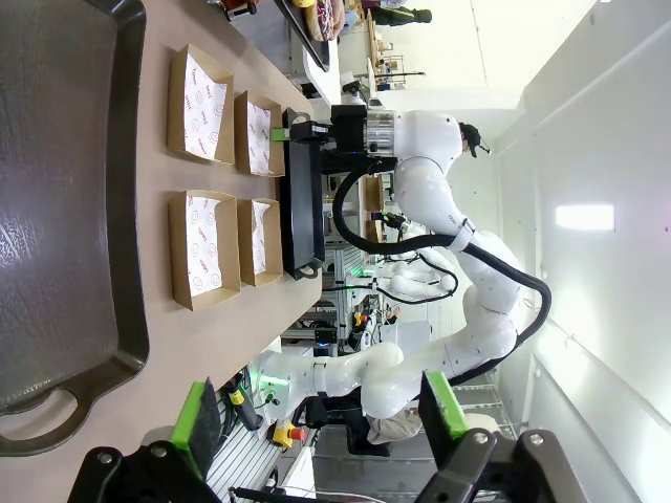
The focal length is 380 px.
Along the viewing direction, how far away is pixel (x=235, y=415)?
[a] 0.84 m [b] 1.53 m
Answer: [a]
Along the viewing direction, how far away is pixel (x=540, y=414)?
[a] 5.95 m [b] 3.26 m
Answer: [b]
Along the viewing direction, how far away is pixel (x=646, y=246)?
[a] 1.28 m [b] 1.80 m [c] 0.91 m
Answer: [b]
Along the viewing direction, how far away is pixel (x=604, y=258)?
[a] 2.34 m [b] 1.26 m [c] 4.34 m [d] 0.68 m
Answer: [a]
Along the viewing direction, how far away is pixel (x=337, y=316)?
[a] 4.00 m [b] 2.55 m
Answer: [b]
